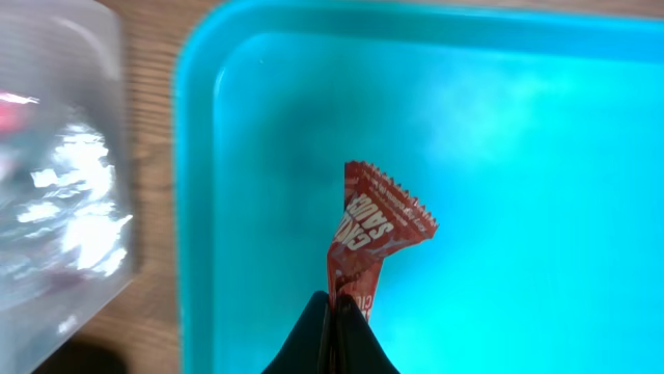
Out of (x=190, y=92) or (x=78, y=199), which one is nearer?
(x=190, y=92)

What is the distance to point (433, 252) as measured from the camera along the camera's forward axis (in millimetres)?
189

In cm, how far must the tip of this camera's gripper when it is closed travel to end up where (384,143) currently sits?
10.4

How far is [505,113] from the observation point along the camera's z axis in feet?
0.546

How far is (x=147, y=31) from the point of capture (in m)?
0.179

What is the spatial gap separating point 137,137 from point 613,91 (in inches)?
9.86

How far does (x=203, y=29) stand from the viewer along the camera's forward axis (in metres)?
0.159

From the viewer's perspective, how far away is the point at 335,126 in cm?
17.8

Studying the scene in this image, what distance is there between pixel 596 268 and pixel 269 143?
7.50 inches

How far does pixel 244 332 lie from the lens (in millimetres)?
218

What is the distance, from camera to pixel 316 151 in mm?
183

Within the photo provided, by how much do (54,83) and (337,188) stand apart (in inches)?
6.83

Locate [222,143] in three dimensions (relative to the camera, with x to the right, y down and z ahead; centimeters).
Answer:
(-6.2, -2.5, 18.8)

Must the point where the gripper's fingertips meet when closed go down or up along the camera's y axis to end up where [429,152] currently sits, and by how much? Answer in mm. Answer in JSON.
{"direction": "up", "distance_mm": 53}

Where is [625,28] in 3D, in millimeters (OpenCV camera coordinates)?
(123, -68, 141)

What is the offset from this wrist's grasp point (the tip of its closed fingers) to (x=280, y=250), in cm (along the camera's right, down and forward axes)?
(-3.0, 0.3, 10.5)

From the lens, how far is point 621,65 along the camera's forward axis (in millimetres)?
155

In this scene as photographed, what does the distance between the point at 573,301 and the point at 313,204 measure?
0.512 ft

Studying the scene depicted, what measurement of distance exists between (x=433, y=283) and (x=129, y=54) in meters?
0.213

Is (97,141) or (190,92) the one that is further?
(97,141)

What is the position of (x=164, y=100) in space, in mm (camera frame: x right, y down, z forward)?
(-95, -49, 188)

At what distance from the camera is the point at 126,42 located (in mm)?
182

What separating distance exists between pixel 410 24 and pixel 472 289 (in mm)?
146

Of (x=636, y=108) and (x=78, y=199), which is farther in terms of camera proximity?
(x=78, y=199)

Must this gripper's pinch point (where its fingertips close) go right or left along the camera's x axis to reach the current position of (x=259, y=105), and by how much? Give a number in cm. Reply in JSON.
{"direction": "left", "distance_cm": 3.9}
